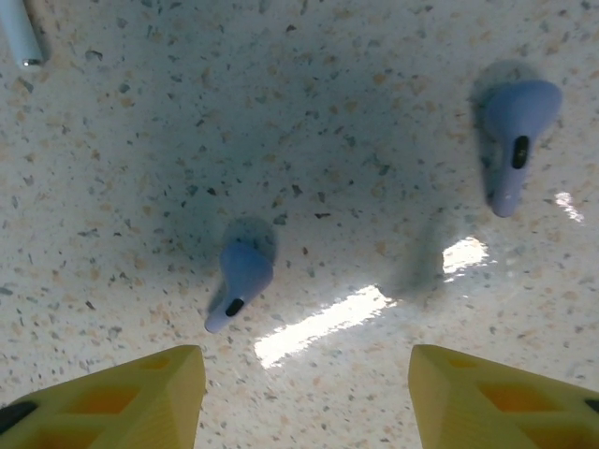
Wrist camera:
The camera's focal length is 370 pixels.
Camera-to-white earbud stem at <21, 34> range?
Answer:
9.0 cm
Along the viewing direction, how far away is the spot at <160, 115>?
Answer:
9.8 cm
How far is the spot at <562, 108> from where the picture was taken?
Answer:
9.0 cm
